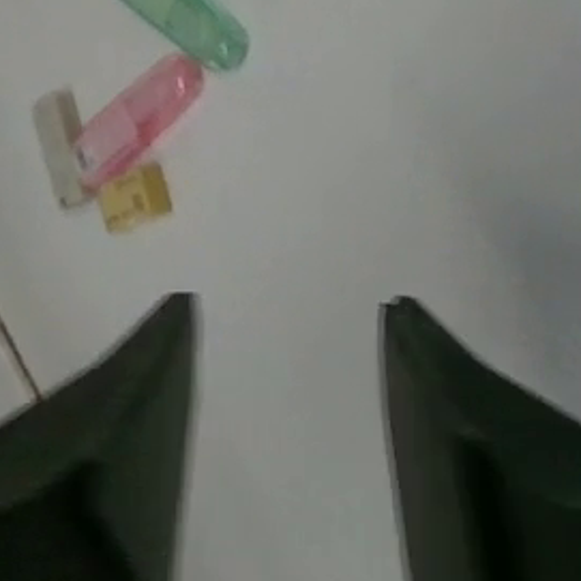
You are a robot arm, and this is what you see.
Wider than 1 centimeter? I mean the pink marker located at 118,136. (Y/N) Y
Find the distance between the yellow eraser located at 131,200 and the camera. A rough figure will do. I'd estimate 37 centimeters.
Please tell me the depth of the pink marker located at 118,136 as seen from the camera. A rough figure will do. It's roughly 37 centimeters from the lens.
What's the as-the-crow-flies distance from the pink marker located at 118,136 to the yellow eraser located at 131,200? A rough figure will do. Roughly 3 centimeters in a straight line.
